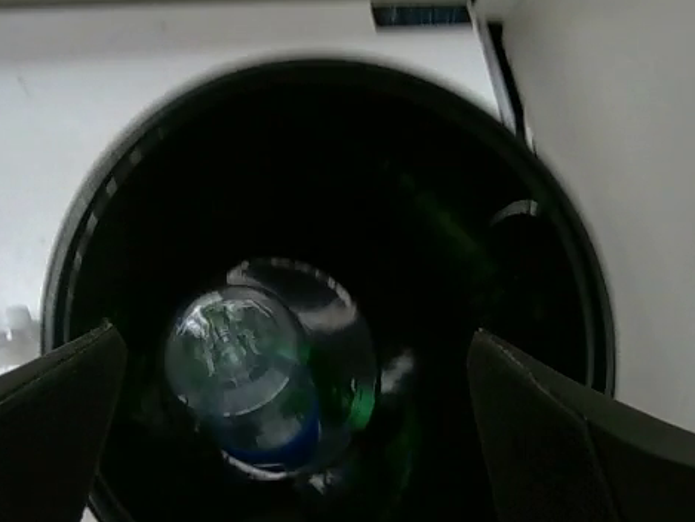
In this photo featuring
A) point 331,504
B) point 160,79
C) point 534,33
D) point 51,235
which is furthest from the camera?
point 534,33

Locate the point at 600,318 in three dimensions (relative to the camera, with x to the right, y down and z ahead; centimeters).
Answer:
(11.5, 2.6, 26.8)

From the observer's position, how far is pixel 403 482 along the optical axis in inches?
13.24

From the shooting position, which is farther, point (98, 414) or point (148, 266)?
point (148, 266)

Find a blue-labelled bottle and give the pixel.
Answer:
(251, 380)

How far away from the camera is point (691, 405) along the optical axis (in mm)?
510

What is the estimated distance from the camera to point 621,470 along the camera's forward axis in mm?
75

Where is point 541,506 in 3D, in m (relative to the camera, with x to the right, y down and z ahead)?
(0.034, 0.043, 0.101)

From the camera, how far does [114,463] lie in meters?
0.217

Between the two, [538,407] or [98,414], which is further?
[98,414]

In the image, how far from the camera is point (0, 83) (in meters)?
0.480

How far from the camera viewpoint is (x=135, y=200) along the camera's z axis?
0.817 feet

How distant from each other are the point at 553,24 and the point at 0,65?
1.716 ft

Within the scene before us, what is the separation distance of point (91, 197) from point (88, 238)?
0.016 meters

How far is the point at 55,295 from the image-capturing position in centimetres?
21.0

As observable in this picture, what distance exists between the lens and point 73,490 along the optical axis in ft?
0.385

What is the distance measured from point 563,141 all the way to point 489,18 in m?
0.169

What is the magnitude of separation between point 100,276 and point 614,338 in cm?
22.8
